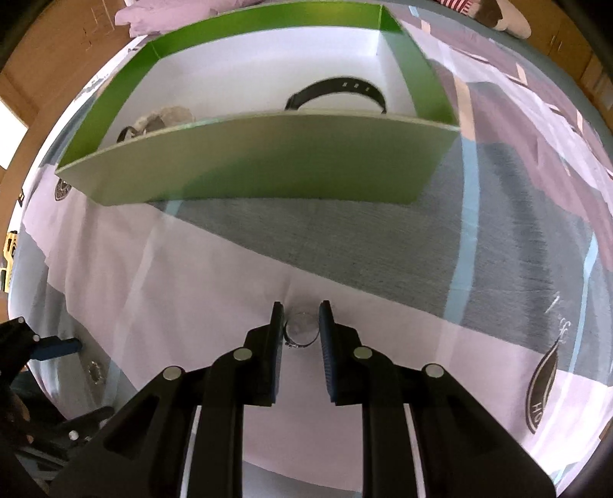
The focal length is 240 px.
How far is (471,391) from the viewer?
0.338 feet

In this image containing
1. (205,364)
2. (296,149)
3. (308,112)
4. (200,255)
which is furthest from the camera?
(200,255)

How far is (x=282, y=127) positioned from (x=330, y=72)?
0.548ft

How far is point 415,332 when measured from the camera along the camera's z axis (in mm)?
120

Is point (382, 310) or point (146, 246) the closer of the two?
point (382, 310)

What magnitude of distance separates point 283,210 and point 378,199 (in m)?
0.060

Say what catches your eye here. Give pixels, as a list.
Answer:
- silver ring (301, 332)

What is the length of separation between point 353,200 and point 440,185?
0.068 meters

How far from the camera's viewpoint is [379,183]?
123 millimetres

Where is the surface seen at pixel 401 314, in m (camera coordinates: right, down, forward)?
(0.057, 0.037, 0.124)

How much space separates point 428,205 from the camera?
0.141 m

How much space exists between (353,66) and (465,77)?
13.9cm

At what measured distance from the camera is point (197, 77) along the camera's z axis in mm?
213

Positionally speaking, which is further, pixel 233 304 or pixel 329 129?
pixel 233 304

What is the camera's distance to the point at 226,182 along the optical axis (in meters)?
0.135

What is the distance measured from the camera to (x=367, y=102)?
0.172 meters

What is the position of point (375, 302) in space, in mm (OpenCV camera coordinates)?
(41, 30, 128)

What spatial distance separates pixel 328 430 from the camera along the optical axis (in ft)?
0.355
